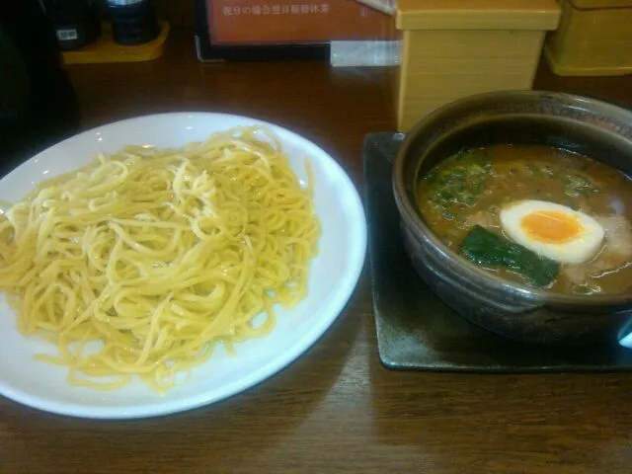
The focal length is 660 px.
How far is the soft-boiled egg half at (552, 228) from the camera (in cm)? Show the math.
Endpoints: (500, 211), (600, 247)
Physical size ≈ 5.8 cm
Apparent size = √((600 - 500)² + (247 - 211)²) = 106 px
Distance = focal length × physical size / apparent size = 660 × 5.8 / 106 = 36.1 cm
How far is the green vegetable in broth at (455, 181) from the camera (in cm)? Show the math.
Endpoints: (423, 178), (486, 177)
Physical size ≈ 3.7 cm
Apparent size = √((486 - 423)² + (178 - 177)²) = 63 px
Distance = focal length × physical size / apparent size = 660 × 3.7 / 63 = 38.8 cm
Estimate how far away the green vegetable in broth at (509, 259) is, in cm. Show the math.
Endpoints: (464, 238), (554, 280)
Physical size ≈ 5.1 cm
Apparent size = √((554 - 464)² + (280 - 238)²) = 99 px
Distance = focal length × physical size / apparent size = 660 × 5.1 / 99 = 34.0 cm
